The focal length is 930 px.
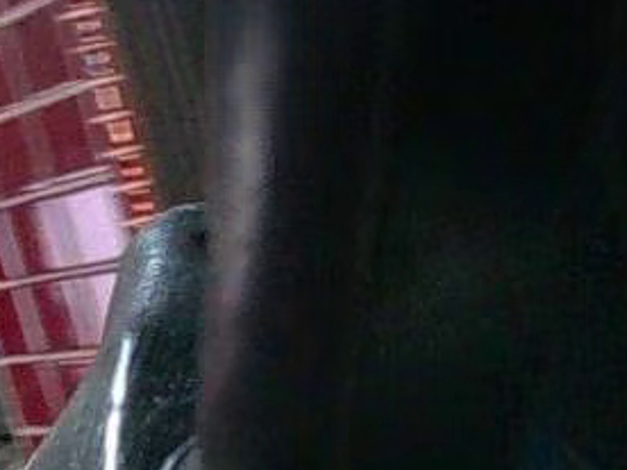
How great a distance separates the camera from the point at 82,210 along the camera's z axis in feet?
1.73

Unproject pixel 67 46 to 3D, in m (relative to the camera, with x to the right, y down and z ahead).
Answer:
(-0.144, -0.110, 0.524)

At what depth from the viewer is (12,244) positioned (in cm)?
57.2

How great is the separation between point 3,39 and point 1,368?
218 mm

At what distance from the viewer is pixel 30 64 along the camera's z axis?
547 mm

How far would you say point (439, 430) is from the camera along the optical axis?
6.2 cm

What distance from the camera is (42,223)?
21.69 inches

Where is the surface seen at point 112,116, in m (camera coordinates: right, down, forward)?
(-0.113, -0.066, 0.505)

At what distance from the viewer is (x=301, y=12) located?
55 millimetres

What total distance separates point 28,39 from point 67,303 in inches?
6.42

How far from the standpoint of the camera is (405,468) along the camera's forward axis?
6.2 cm

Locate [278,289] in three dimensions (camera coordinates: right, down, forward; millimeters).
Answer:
(-2, 4, 60)

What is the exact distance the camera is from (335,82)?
5.6cm

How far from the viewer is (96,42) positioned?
0.51 m
